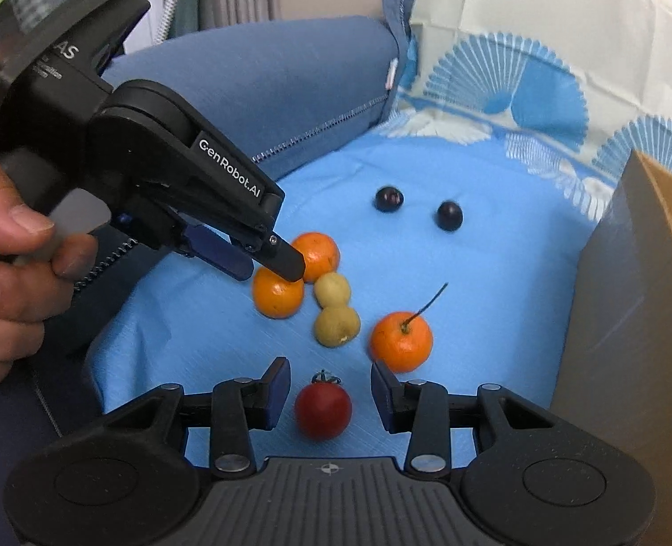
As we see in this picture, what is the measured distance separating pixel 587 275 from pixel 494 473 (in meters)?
0.271

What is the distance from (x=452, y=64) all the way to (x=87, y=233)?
536mm

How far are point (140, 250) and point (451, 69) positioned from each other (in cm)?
50.5

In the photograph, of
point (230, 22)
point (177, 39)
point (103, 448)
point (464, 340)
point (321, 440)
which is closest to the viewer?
point (103, 448)

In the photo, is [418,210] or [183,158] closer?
[183,158]

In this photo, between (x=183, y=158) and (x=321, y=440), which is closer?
(x=183, y=158)

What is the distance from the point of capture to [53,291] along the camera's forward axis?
98mm

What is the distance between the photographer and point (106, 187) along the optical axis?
0.115 meters

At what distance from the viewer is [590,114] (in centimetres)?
34.8

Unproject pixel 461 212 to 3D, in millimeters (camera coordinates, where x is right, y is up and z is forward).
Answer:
(115, 56, 288)

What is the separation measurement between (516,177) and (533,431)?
0.388 metres

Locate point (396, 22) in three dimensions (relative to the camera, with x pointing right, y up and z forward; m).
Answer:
(0.104, 0.426, 0.441)

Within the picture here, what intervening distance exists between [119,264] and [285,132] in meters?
0.215

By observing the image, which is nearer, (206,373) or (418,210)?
(206,373)

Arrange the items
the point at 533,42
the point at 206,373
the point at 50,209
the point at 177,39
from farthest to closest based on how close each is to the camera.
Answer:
1. the point at 533,42
2. the point at 177,39
3. the point at 206,373
4. the point at 50,209

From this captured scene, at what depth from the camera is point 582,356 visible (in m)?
0.172

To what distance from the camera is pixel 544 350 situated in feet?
0.697

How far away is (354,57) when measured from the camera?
0.375 meters

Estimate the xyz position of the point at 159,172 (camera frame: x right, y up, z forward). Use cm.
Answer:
(-6.6, 3.8, 10.8)

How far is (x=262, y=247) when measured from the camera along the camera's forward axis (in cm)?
16.7

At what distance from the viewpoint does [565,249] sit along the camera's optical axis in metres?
0.288

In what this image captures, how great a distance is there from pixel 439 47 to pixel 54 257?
0.559m

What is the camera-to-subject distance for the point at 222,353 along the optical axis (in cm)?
20.4
